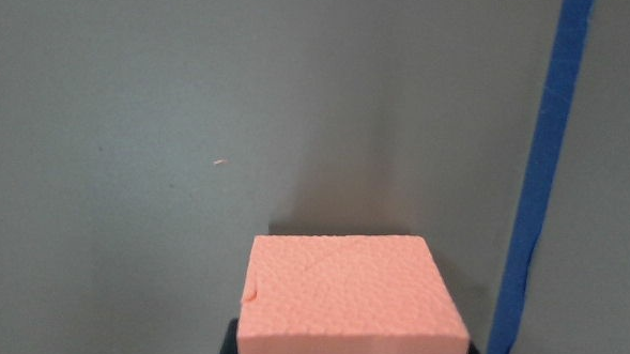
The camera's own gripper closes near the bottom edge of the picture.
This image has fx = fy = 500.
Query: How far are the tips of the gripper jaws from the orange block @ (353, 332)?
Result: 48 mm
